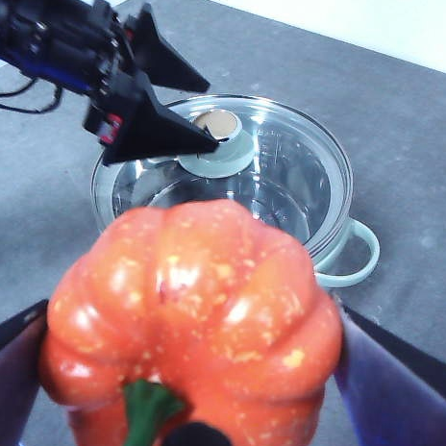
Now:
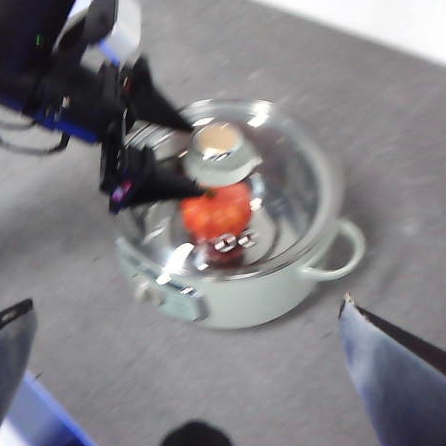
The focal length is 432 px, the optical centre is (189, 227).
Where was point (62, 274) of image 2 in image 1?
[40, 288]
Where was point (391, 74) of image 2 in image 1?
[398, 85]
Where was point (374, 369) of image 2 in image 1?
on the gripper
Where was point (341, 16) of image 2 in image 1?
[344, 30]
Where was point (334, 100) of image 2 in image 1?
[338, 110]
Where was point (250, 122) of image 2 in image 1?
[250, 119]
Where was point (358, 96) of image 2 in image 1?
[364, 106]
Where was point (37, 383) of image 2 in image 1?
hidden
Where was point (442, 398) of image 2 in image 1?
on the gripper
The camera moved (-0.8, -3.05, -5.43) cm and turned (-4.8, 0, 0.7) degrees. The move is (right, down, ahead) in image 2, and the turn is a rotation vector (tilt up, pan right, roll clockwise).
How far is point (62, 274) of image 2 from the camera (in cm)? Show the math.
In image 1: (40, 288)
Lens distortion: small
With the camera's turn undone = (40, 288) rotated by (4.8, 0, -0.7) degrees = (42, 253)
Parallax in y = 253 - 274 = -21 px
Pixels from centre = 253 - 227 = 26 px
Depth = (focal length × move down - pixels from centre × move ahead) / parallax = (432 × (-3.05) - 26 × (-5.43)) / (-21) = (-1317.6 - (-141.18)) / (-21) = -1176.42 / (-21) = 56.0 cm
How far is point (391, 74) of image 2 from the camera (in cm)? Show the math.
In image 1: (398, 85)
Lens distortion: small
With the camera's turn undone = (398, 85) rotated by (4.8, 0, -0.7) degrees = (403, 41)
Parallax in y = 41 - 74 = -33 px
Pixels from centre = 41 - 227 = -186 px
Depth = (focal length × move down - pixels from centre × move ahead) / parallax = (432 × (-3.05) - (-186) × (-5.43)) / (-33) = (-1317.6 - 1009.98) / (-33) = -2327.58 / (-33) = 70.5 cm
